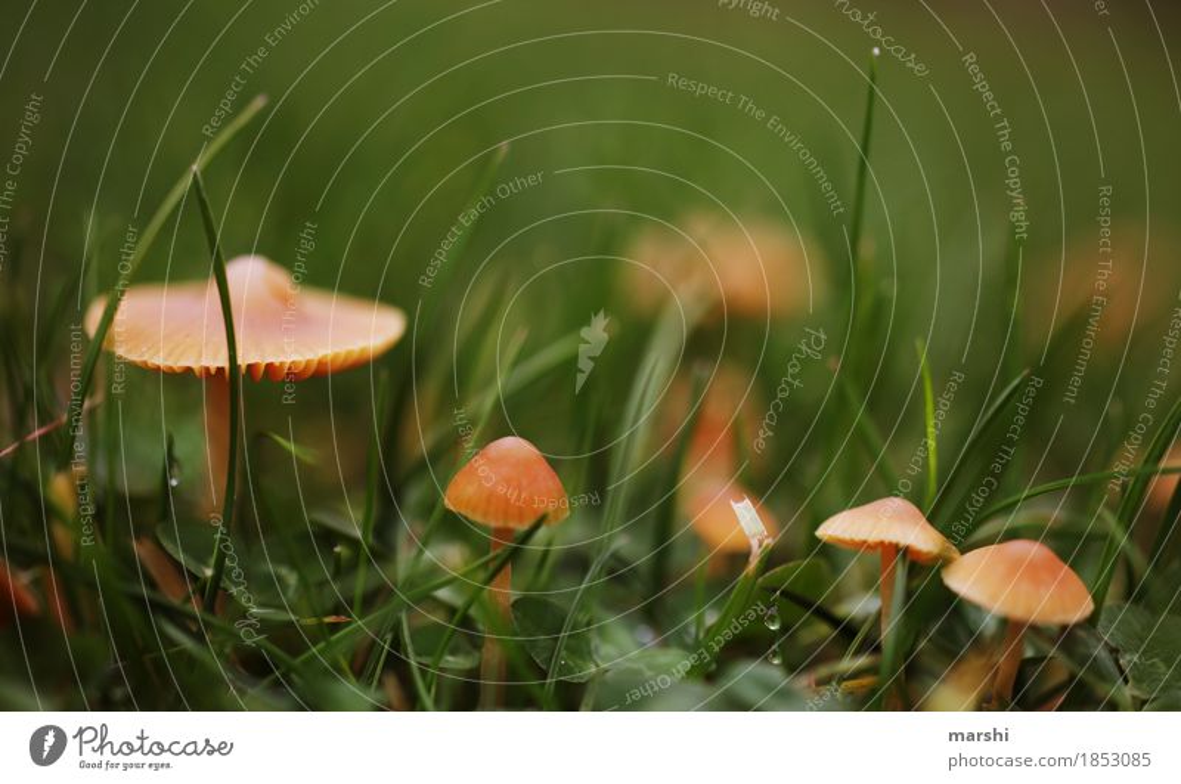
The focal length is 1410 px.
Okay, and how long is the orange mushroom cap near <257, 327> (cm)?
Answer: 4.1 cm
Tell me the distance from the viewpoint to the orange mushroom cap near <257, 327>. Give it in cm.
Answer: 18.1 cm
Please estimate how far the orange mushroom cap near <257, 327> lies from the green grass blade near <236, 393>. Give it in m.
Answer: 0.013 m
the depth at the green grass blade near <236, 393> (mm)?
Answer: 172 mm
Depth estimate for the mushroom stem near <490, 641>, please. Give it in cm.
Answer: 17.0 cm
